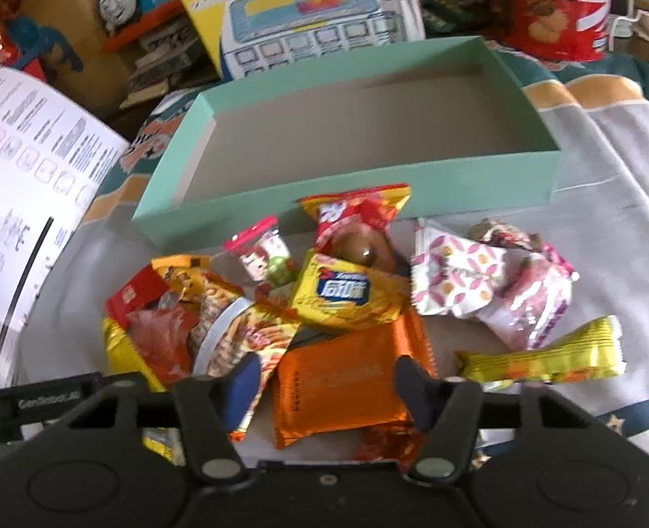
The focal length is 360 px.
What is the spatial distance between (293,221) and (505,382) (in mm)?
203

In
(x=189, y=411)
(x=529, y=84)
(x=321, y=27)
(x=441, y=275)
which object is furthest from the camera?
(x=321, y=27)

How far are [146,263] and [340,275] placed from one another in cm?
22.2

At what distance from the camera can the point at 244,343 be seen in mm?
213

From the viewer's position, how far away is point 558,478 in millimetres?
44

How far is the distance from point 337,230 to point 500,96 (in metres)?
0.242

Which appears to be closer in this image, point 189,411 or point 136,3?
point 189,411

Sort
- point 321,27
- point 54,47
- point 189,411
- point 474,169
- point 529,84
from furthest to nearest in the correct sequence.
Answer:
point 54,47 > point 321,27 > point 529,84 > point 474,169 > point 189,411

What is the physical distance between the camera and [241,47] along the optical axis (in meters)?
0.444

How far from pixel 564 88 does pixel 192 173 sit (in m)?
0.468

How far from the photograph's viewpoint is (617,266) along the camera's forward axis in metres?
0.210

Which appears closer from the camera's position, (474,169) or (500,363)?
(500,363)

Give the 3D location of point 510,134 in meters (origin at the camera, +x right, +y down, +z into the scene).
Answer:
(0.182, -0.129, 0.307)

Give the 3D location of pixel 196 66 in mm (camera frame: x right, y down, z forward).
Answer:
(-253, -390, 608)

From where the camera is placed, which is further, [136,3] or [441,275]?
[136,3]

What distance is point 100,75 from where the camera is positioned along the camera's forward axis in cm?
63.3

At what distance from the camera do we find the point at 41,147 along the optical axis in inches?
17.06

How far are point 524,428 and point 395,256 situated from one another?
0.197m

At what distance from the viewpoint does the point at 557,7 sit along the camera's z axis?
299 millimetres

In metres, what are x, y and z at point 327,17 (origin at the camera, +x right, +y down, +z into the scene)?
(0.004, -0.325, 0.399)

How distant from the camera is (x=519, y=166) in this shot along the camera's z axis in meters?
0.231

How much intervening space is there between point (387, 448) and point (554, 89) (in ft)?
1.352

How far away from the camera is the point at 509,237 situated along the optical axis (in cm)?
23.4
